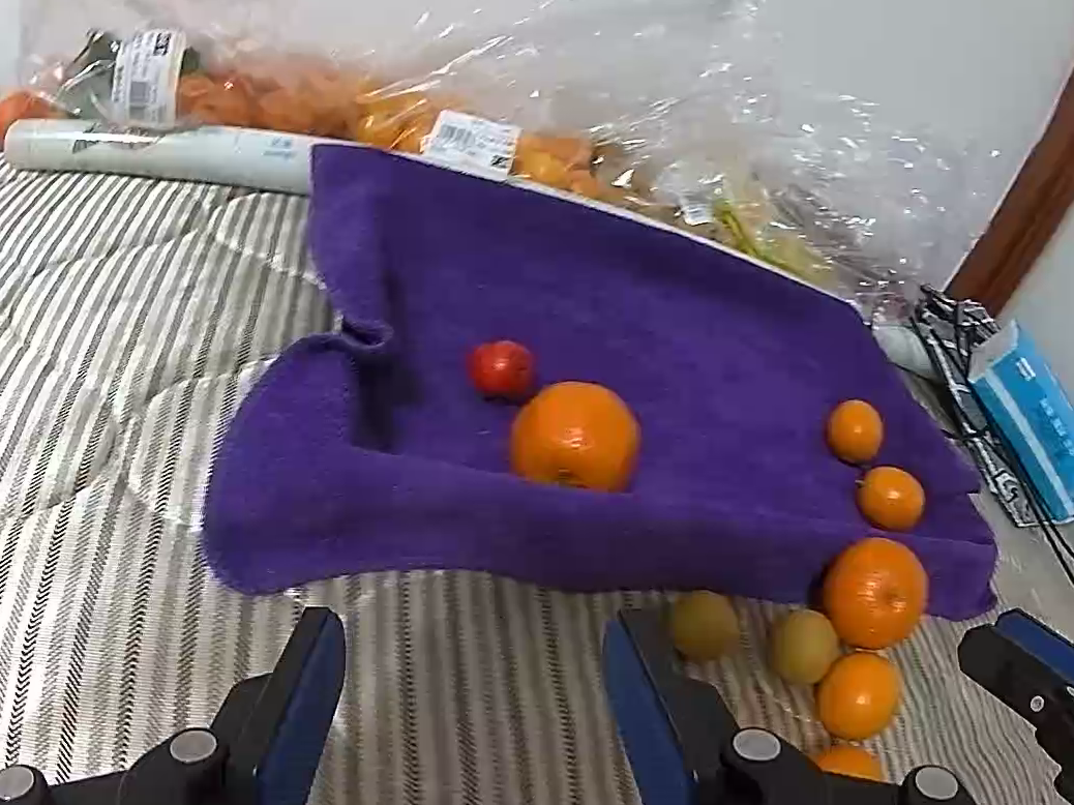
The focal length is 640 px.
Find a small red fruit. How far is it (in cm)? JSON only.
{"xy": [498, 366], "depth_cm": 23.6}
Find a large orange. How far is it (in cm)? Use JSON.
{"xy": [877, 582], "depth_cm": 19.2}
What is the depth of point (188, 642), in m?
0.160
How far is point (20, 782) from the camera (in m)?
0.061
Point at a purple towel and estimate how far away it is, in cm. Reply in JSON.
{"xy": [366, 455], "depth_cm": 17.1}
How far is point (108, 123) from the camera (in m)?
0.266
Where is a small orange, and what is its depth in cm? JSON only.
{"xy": [573, 431], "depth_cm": 19.8}
